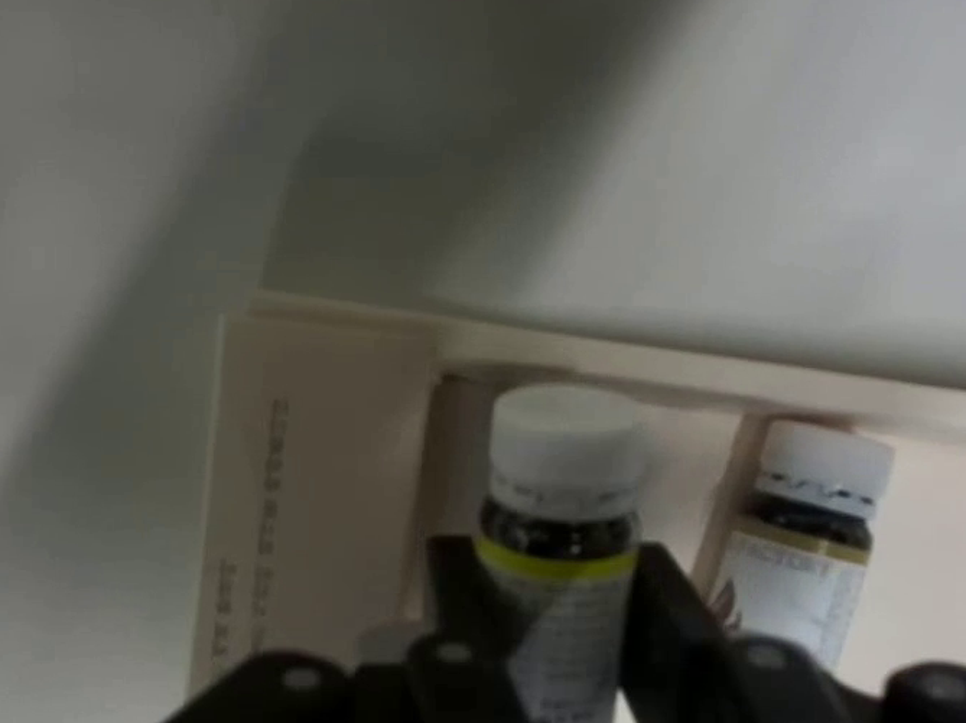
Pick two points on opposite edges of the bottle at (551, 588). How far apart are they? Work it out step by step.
Physical size: about 1.9 cm
Edges: (497, 581), (627, 599)
Apparent size = sqrt((627 - 497)^2 + (599 - 581)^2) = 131 px
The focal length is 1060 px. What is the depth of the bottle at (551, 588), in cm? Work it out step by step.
Depth = focal length * physical size / apparent size = 1060 * 1.9 / 131 = 15.4 cm
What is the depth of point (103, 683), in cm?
20.5
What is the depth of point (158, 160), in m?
0.20
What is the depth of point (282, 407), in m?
0.18
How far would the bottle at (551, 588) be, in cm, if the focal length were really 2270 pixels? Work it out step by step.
Depth = focal length * physical size / apparent size = 2270 * 1.9 / 131 = 32.9 cm
